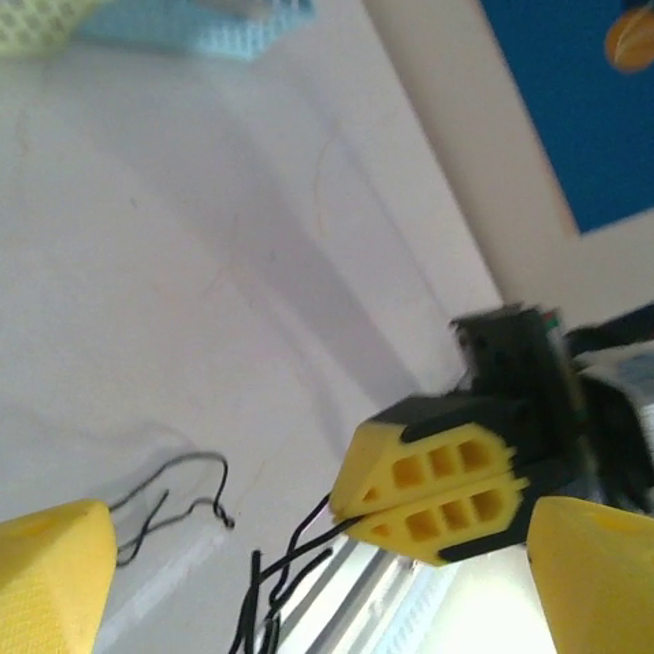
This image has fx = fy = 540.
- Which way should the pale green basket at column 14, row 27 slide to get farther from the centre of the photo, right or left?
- left
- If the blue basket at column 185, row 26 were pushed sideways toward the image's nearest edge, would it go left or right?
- left
